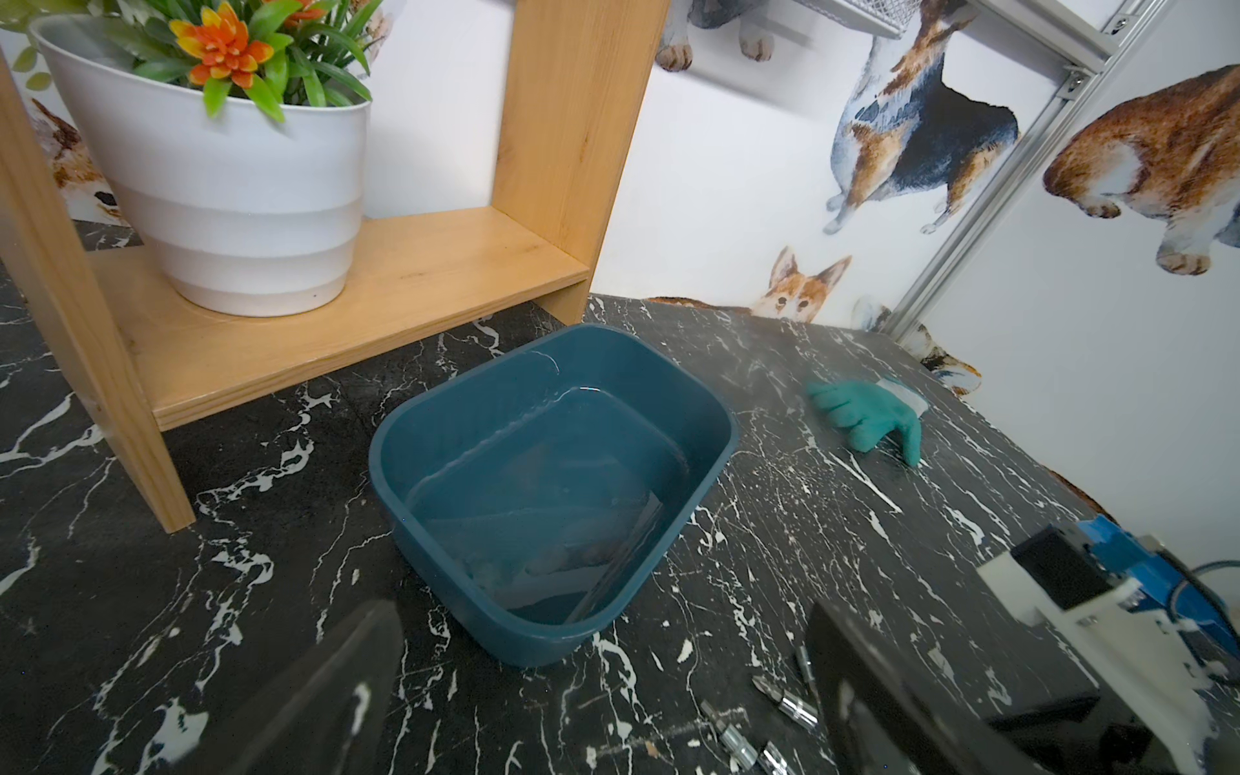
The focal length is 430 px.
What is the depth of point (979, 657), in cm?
32.0
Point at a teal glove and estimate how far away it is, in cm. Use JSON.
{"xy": [863, 407], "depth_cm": 51.3}
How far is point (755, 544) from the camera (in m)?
0.336
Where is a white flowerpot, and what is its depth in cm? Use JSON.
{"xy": [239, 192], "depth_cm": 20.2}
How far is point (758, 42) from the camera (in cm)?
47.7
